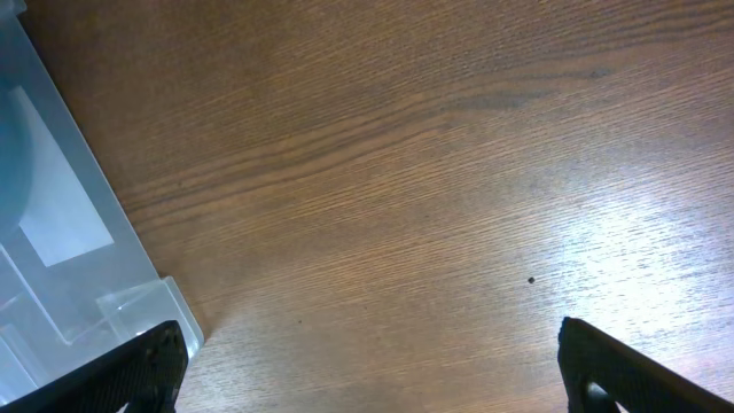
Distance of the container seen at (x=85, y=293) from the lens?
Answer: 12.0 inches
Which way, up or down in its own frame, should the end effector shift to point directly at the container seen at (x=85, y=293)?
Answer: down
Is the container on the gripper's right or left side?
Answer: left
